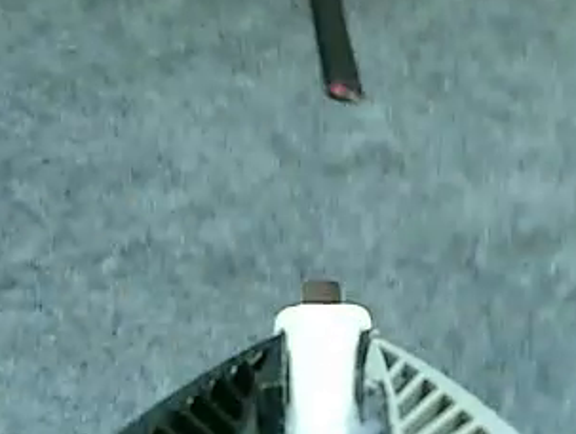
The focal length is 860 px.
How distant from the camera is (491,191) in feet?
0.838

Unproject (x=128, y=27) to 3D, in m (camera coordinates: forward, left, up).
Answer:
(0.265, 0.048, 0.057)

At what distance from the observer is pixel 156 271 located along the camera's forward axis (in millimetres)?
248

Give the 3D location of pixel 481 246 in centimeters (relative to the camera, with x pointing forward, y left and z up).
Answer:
(25.2, -5.7, -0.9)

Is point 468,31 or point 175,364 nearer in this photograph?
point 175,364

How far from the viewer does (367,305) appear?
0.247 m

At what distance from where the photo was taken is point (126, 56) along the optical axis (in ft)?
0.861

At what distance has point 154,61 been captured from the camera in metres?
0.262

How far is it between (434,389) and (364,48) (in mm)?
169

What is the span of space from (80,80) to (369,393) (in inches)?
6.82

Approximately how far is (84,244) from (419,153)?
0.102 m

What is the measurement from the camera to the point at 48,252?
9.78 inches

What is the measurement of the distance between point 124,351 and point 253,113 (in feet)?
0.260

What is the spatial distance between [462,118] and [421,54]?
24 millimetres

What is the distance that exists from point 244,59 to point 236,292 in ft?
0.233

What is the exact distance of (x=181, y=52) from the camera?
0.864 ft

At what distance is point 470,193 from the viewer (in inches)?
10.05

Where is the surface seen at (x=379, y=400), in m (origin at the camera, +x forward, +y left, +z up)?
(0.114, -0.012, -0.025)

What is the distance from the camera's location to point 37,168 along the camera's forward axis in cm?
25.4
